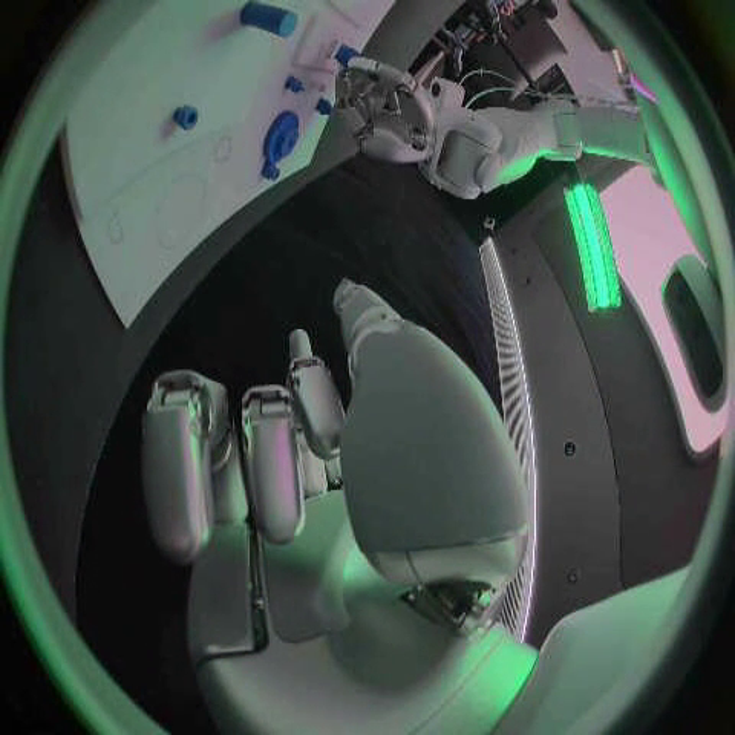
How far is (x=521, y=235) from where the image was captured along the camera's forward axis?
6.236ft

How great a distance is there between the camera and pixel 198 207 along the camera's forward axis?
0.149 m

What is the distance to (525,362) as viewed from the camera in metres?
1.389

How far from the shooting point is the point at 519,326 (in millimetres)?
1556

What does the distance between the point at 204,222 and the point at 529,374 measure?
1.914 meters

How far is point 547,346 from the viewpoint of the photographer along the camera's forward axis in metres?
1.263

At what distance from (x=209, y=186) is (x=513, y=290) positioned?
2.440 m

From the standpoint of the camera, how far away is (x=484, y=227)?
243.1 centimetres

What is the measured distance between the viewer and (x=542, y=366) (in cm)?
124.8

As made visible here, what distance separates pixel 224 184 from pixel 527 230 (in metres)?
2.987

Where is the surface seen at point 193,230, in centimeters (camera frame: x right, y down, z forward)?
(-18.2, -12.0, 16.2)

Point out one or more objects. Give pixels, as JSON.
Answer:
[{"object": "board", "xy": [153, 169]}]

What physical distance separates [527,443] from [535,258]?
63.47 inches

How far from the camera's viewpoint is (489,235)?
2.460 m

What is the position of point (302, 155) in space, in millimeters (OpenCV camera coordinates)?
(-106, -308, 290)
